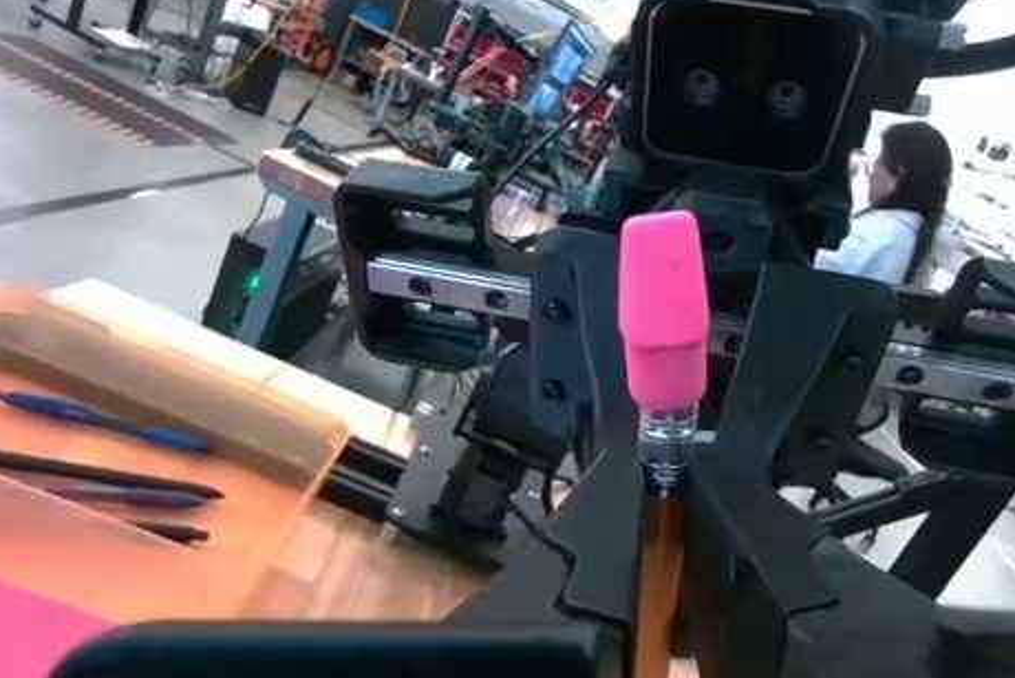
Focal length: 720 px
Estimate the distance between the camera and the red eraser at pixel x=663, y=252. Measure in mm.
Answer:
95 mm
What size is the red eraser at pixel x=663, y=252 along its longest edge, in mm?
Answer:
27 mm
Looking at the red eraser at pixel x=663, y=252, how wide is it, in mm?
Answer:
12 mm
